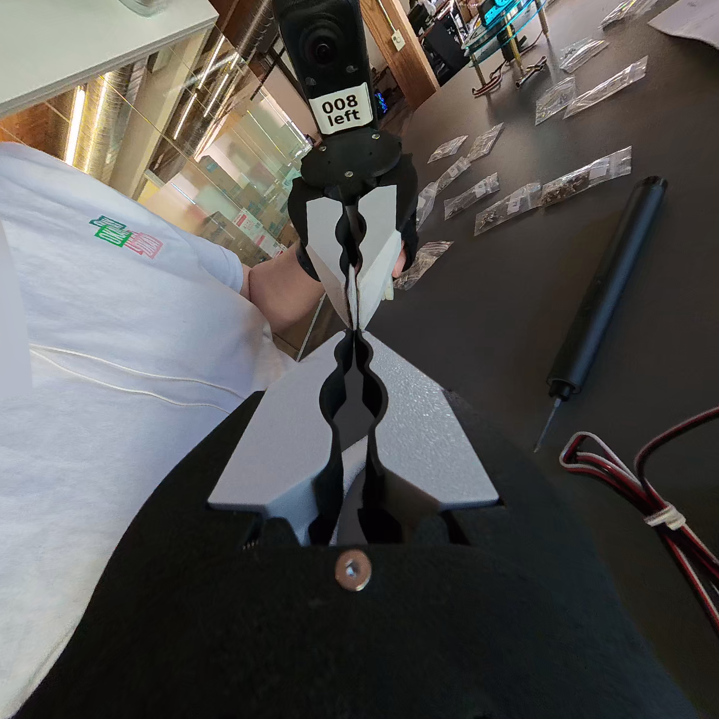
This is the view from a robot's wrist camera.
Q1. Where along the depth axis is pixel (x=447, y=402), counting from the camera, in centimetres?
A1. 9.1 centimetres

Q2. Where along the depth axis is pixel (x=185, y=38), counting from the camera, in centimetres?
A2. 285.0 centimetres

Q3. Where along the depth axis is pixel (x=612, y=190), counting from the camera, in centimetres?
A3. 22.6 centimetres

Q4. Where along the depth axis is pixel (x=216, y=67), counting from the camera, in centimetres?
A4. 309.7 centimetres

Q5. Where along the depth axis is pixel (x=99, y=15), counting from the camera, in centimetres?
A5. 225.9 centimetres

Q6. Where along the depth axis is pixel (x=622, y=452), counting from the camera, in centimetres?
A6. 13.7 centimetres

